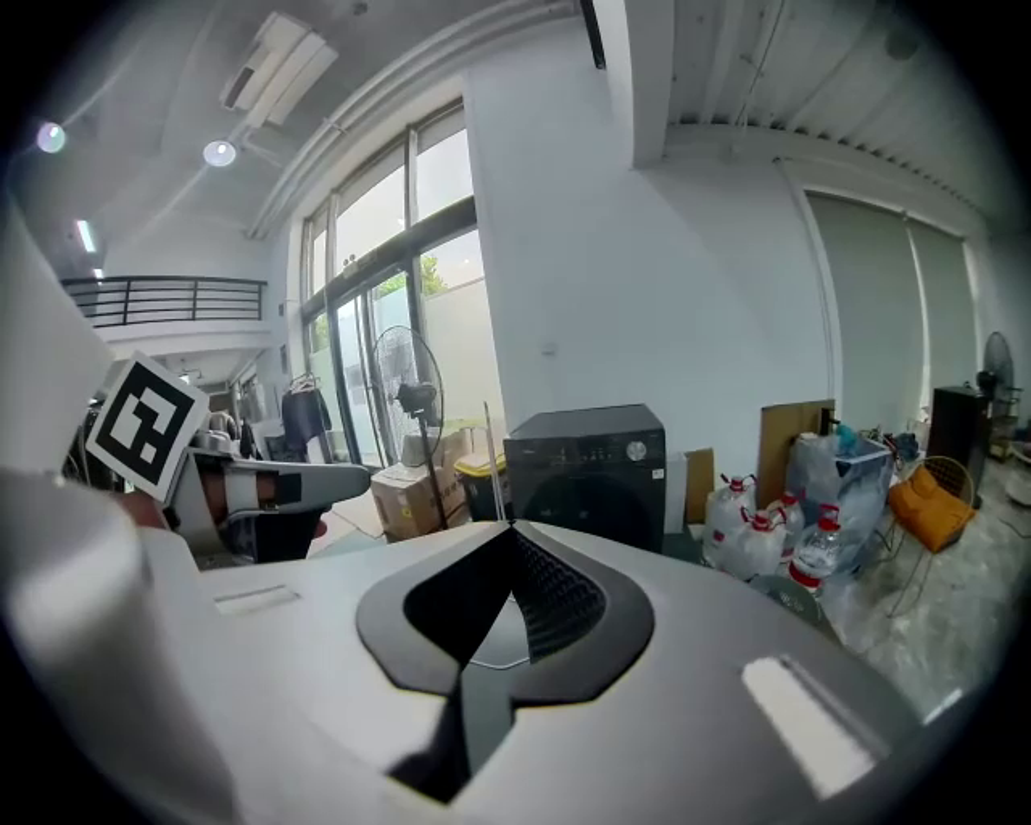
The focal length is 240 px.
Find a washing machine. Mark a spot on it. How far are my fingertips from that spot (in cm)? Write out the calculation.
Where the fingertips would meet: at (501, 520), depth ≈ 10.7 cm
Washing machine: at (588, 476), depth ≈ 81.2 cm
Ahead = object depth - fingertip depth = 81.2 - 10.7 = 70.5 cm
Right of the fingertips ≈ 25.9 cm
Down from the fingertips ≈ 19.0 cm
Distance = √(ahead² + right² + down²) = √(70.5² + 25.9² + 19.0²) = 77.5 cm
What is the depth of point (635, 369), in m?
1.35
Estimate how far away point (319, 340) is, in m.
2.94
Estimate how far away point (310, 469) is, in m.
0.13
